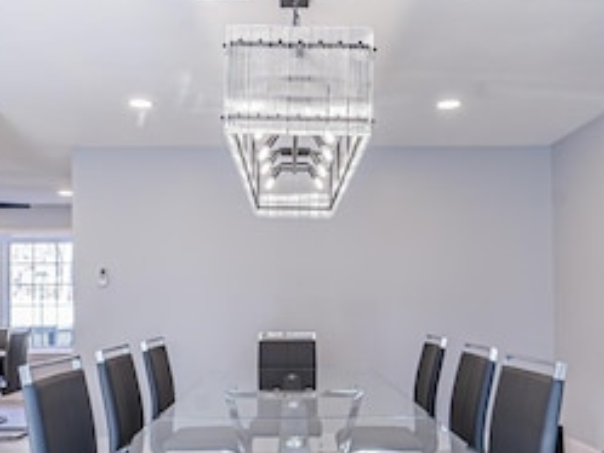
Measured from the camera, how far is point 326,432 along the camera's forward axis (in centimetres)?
258

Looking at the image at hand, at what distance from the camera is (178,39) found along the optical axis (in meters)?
3.15

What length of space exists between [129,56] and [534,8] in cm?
178

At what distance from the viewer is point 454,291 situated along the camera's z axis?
5.25m

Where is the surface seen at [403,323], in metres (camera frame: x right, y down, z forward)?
(0.76, 0.74, 5.22)

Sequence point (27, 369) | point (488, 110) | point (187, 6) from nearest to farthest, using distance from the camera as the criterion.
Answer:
1. point (27, 369)
2. point (187, 6)
3. point (488, 110)

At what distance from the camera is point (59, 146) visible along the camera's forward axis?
5.23m

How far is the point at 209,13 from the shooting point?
114 inches

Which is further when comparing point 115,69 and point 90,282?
point 90,282

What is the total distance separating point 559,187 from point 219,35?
311 cm

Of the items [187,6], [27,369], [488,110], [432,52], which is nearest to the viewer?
[27,369]

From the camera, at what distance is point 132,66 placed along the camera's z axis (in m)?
3.50

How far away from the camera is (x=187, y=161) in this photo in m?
5.28

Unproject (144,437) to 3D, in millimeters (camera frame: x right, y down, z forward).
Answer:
(-570, 767, 2458)

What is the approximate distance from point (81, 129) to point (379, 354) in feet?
8.64

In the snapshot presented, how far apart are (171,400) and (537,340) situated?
9.84 ft

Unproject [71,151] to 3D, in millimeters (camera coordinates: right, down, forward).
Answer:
(-1726, -538, 5345)

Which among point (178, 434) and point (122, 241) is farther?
point (122, 241)

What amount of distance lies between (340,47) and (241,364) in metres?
3.37

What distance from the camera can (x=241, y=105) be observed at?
2247 millimetres

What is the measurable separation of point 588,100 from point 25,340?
527 cm

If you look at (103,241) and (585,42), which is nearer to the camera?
(585,42)

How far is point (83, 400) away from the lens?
2.34 metres
